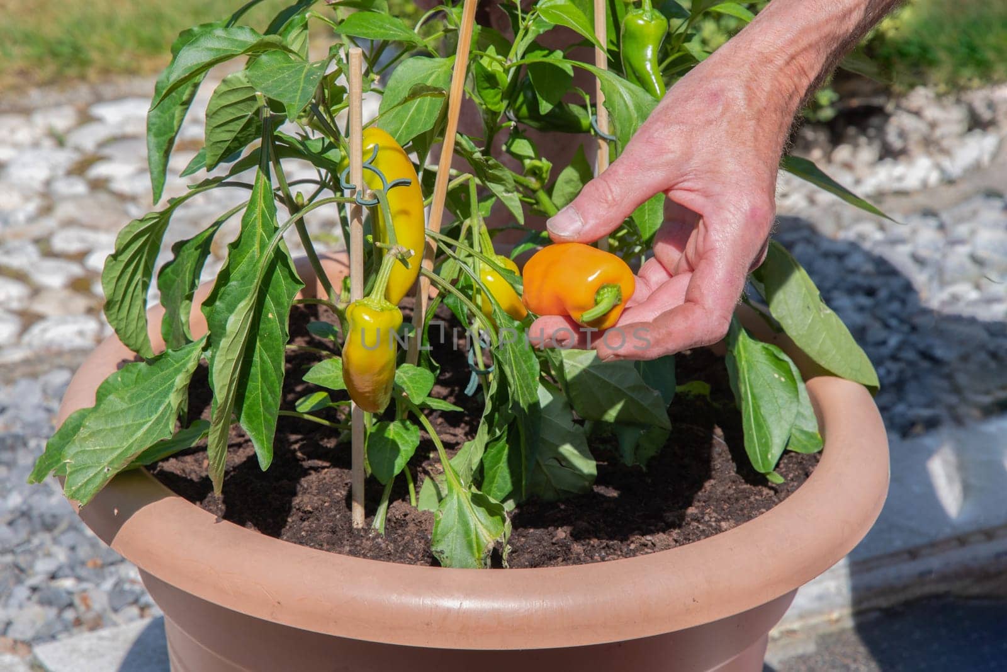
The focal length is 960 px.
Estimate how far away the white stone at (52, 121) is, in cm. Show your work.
Edges: (31, 123), (80, 117)
Actual size ≈ 16.7 cm
Apparent size = √((80 − 31)² + (123 − 117)²) = 49 px
Depth = focal length × actual size / apparent size = 960 × 16.7 / 49 = 327.2 cm
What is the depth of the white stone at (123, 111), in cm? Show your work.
Edges: (89, 114), (149, 105)
Actual size ≈ 21.3 cm
Apparent size = √((149 − 89)² + (114 − 105)²) = 61 px
Depth = focal length × actual size / apparent size = 960 × 21.3 / 61 = 335.2 cm
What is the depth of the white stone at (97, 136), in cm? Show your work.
Edges: (70, 146), (113, 125)
Actual size ≈ 16.3 cm
Apparent size = √((113 − 70)² + (146 − 125)²) = 48 px
Depth = focal length × actual size / apparent size = 960 × 16.3 / 48 = 326.0 cm
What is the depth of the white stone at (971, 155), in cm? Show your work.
Edges: (939, 163), (1004, 137)
Actual size ≈ 22.6 cm
Apparent size = √((1004 − 939)² + (163 − 137)²) = 70 px
Depth = focal length × actual size / apparent size = 960 × 22.6 / 70 = 309.9 cm
